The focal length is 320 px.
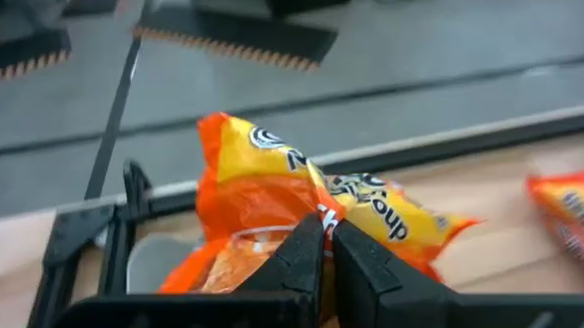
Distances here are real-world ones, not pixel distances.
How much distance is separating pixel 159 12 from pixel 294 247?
114.77 inches

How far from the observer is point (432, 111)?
1.663 metres

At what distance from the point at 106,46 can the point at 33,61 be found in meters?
0.479

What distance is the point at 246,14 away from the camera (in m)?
2.422

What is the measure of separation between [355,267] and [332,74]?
1.933 m

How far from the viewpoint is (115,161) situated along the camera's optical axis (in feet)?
5.173

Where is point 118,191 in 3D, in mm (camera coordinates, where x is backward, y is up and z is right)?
(-1452, -127, -782)

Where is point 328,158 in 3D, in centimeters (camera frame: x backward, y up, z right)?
(-38.1, 0.7, 4.3)

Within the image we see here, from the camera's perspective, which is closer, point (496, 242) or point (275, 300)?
point (275, 300)

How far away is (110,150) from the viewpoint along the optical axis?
162.4 centimetres

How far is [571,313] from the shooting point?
0.035 meters

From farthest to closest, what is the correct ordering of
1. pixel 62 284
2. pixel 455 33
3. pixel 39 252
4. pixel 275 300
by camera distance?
pixel 455 33 → pixel 39 252 → pixel 62 284 → pixel 275 300

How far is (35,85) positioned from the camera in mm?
2025

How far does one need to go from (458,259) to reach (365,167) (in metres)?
0.132

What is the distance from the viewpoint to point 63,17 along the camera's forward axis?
2.565m

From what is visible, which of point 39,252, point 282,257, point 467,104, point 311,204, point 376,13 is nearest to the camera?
point 282,257

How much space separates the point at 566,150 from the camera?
0.381 metres

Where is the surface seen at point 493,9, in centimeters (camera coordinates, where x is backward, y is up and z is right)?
(-227.3, 109.2, 142.4)

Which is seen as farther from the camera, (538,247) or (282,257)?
(538,247)

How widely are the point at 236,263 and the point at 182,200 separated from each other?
25.7 cm

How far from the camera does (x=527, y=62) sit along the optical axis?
6.170 feet

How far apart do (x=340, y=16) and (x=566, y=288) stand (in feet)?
7.740

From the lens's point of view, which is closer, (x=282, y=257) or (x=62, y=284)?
(x=282, y=257)
